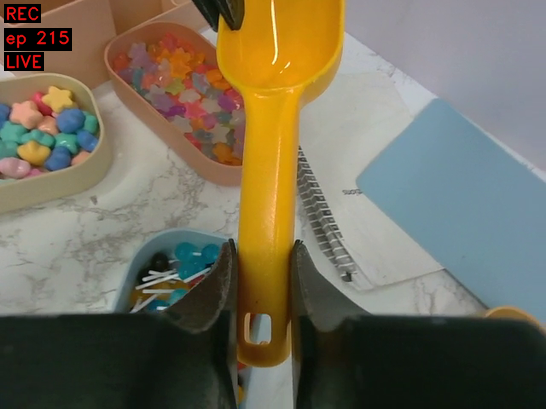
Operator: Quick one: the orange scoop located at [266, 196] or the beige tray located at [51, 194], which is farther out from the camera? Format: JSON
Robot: {"estimate": "beige tray"}
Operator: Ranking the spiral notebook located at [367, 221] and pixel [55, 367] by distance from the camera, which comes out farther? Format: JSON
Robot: {"estimate": "spiral notebook located at [367, 221]"}
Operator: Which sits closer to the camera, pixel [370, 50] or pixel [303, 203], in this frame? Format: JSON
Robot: {"estimate": "pixel [303, 203]"}
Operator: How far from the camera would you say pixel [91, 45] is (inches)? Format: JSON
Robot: {"estimate_in": 11.9}
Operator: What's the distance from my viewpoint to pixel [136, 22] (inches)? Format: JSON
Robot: {"estimate_in": 14.0}
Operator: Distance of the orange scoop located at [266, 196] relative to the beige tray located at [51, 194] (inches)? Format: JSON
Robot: {"estimate_in": 8.7}
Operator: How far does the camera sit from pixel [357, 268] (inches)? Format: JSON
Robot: {"estimate_in": 11.2}
